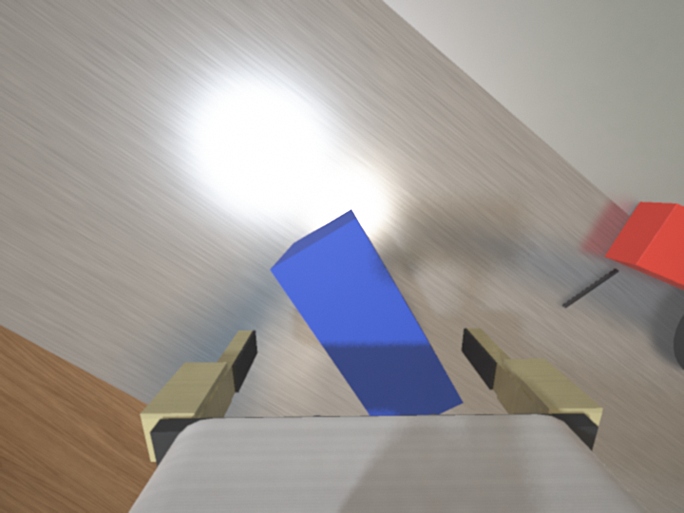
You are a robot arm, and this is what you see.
Operator: Tell me the distance from the viewpoint to the surface at <555, 123>.
A. 7.0 inches
B. 3.6 inches
C. 1.8 inches
Robot: A
Operator: what is distance of the block located at <364, 321> to the camera
A. 2.9 inches
B. 5.5 inches
Robot: B
Operator: Along the viewing direction, how far away is the surface at <521, 39>?
A. 23.7 inches
B. 12.5 inches
C. 6.6 inches
Robot: C
